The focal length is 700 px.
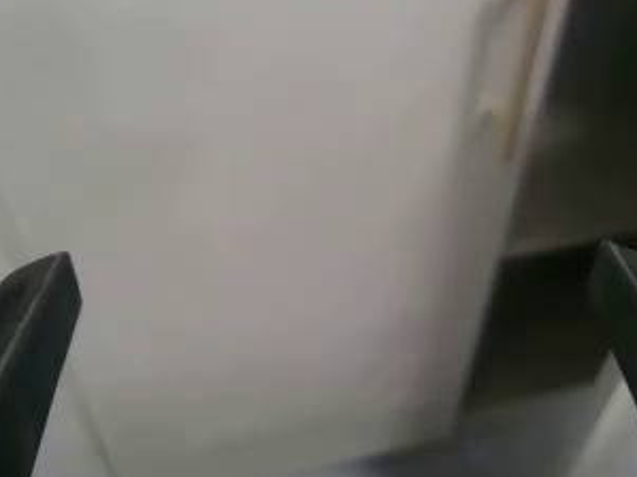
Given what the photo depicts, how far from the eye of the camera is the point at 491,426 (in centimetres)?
89.4

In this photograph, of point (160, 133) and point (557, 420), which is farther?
point (557, 420)

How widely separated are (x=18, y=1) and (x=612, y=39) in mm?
382

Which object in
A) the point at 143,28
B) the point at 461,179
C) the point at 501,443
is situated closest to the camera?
the point at 143,28

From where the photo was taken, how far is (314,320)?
613mm

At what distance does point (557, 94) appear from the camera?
518 millimetres

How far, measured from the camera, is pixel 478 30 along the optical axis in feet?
1.49

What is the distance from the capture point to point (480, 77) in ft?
1.58

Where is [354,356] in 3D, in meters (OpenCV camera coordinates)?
(0.034, 0.115, 0.669)

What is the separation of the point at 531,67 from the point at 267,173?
189 millimetres

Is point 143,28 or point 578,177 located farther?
point 578,177

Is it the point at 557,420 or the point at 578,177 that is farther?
the point at 557,420

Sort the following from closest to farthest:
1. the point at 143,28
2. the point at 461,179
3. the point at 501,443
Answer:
the point at 143,28 < the point at 461,179 < the point at 501,443

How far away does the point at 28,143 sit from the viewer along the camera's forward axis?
1.338 ft

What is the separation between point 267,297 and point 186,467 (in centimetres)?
27.3

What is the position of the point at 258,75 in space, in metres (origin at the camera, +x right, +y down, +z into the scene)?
(-0.037, -0.097, 0.426)

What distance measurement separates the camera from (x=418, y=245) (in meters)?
0.59

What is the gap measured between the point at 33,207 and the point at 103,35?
0.13 meters

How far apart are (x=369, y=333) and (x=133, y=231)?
265 millimetres

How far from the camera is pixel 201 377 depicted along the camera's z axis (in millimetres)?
619

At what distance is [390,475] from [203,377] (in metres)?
0.41

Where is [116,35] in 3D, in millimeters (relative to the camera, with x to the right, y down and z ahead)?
(-110, -109, 381)

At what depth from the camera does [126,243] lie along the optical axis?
0.48 m
